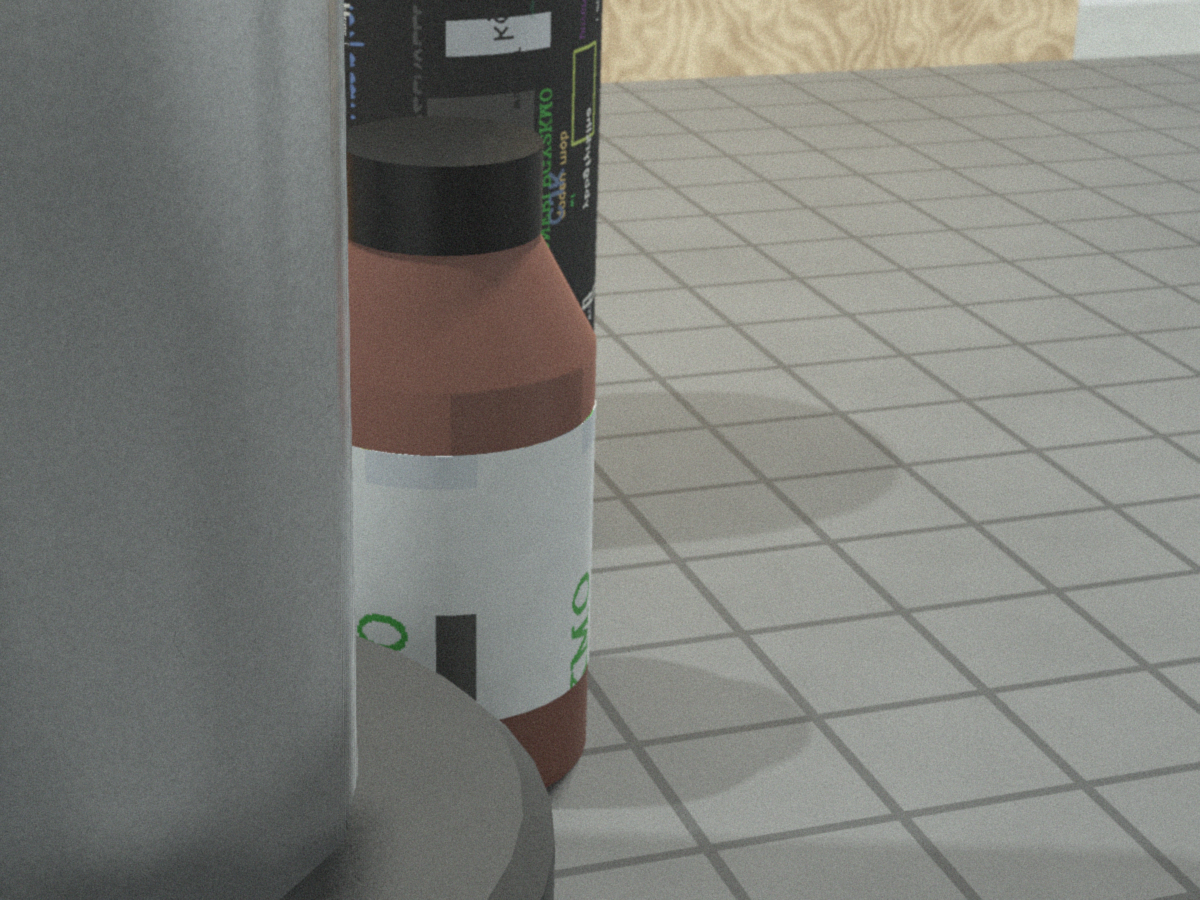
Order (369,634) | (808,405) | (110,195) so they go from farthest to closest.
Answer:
(808,405) > (369,634) > (110,195)

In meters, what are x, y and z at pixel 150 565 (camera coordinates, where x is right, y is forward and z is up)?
(-0.046, 0.221, -0.012)

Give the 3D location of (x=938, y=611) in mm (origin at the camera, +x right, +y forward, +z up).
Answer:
(62, 400, -30)

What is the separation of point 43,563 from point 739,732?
6.44 inches

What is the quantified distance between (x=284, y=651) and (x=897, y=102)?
0.588 metres

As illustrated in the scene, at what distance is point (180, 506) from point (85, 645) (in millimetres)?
17

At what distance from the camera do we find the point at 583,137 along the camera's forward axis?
40.3 cm

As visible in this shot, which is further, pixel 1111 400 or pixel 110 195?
pixel 1111 400

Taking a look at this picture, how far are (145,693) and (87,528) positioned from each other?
0.066ft

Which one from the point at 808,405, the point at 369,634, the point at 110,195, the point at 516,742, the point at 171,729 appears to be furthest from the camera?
the point at 808,405

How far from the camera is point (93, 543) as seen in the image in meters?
0.217

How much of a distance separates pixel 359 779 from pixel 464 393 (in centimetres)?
6.1

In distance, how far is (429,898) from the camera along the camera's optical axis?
0.248 meters

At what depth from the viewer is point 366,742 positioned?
0.280m

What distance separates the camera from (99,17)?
0.199 m

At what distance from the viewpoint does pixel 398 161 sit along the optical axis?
30.4 cm

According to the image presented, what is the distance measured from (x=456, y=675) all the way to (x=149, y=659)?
0.102 m

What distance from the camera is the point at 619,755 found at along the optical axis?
348mm

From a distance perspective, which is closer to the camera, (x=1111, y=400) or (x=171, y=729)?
(x=171, y=729)

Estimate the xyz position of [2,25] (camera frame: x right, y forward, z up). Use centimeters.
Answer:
(-5.4, 19.6, 3.8)

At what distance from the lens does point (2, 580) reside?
0.710 feet

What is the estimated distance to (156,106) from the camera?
0.672ft

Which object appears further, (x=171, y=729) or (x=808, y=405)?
(x=808, y=405)
